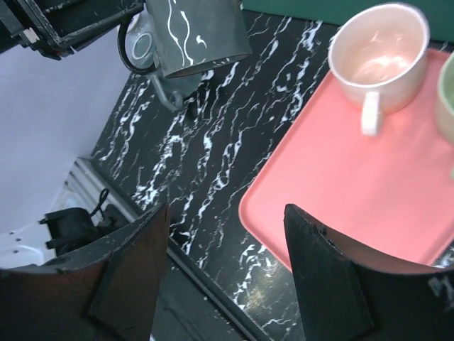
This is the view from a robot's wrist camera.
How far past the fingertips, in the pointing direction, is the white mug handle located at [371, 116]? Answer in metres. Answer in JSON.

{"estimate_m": 0.13}

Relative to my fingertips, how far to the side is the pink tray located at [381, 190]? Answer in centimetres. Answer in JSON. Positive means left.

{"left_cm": -18}

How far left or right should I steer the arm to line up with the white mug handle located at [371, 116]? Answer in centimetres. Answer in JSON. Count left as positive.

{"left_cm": -14}

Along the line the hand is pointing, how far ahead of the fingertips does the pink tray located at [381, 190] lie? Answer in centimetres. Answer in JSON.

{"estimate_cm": 11}

